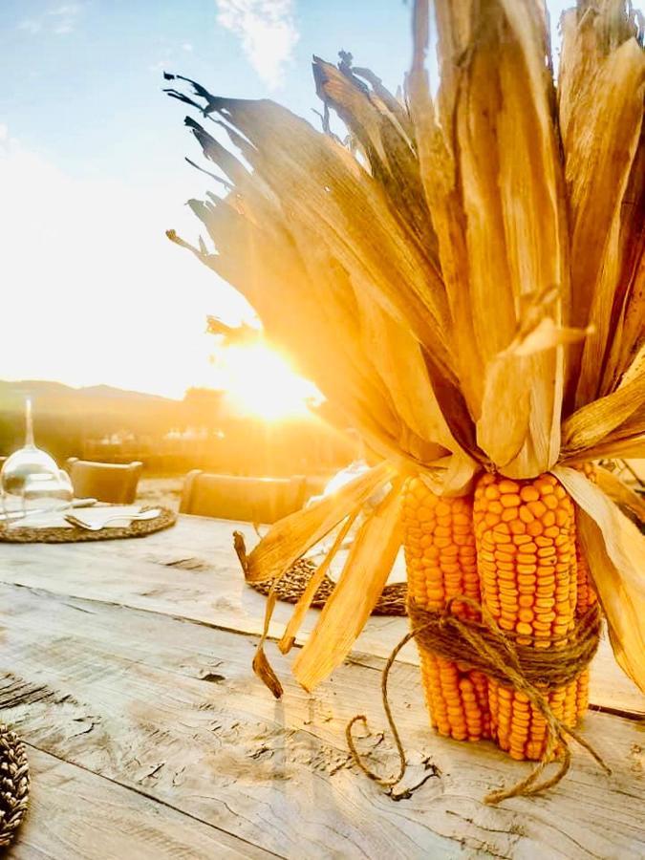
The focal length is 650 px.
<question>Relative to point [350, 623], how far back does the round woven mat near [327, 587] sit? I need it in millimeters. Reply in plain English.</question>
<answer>The front-to-back separation from point [350, 623] back to the round woven mat near [327, 587] is 352 mm.</answer>
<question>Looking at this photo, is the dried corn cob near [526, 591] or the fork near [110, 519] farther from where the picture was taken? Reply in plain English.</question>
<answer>Looking at the dried corn cob near [526, 591] and the fork near [110, 519], the one further back is the fork.</answer>
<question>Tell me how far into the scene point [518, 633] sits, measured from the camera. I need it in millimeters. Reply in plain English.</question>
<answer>Point [518, 633] is at a depth of 392 mm.</answer>
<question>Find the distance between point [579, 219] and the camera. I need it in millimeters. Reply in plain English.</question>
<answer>Point [579, 219] has a depth from the camera of 368 mm.</answer>
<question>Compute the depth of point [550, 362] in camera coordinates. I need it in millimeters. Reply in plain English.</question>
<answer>The depth of point [550, 362] is 348 mm.</answer>
